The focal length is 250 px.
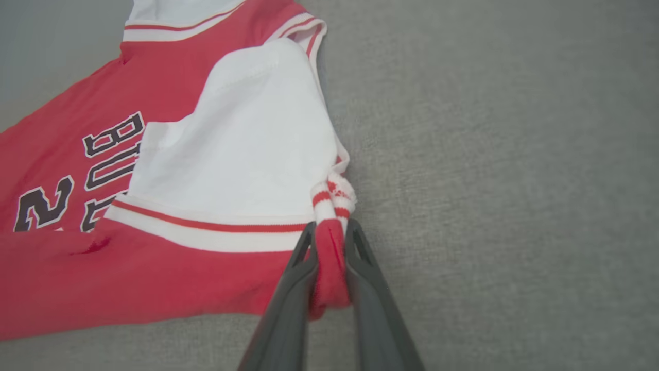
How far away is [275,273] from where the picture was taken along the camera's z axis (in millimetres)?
114

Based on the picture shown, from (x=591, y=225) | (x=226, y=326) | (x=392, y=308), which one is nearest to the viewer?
(x=392, y=308)

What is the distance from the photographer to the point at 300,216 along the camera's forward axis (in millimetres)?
119

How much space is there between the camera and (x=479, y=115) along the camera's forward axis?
11.6 cm

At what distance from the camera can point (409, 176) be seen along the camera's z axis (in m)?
0.119

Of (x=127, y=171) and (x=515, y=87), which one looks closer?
(x=515, y=87)

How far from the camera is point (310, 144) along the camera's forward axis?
12.7 centimetres

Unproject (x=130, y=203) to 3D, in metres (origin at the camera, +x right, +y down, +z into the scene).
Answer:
(-0.119, -0.001, 0.150)

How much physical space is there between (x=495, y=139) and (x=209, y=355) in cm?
17.1

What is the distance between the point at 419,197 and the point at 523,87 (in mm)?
69

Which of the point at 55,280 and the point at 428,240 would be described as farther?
the point at 55,280

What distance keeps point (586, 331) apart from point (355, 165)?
0.373 feet

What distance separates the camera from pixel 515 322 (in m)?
0.097

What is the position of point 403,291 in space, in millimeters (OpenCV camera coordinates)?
(32, 37, 109)

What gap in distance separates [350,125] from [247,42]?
10.3 centimetres

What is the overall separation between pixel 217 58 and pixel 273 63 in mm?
61

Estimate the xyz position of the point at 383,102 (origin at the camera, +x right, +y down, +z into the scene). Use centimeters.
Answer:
(2.8, -5.3, 13.0)

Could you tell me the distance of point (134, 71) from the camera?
20.6cm

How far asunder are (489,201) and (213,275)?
5.21 inches

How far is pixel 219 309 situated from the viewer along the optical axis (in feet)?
0.406

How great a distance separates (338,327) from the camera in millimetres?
111

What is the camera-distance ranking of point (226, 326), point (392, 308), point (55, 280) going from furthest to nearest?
1. point (55, 280)
2. point (226, 326)
3. point (392, 308)
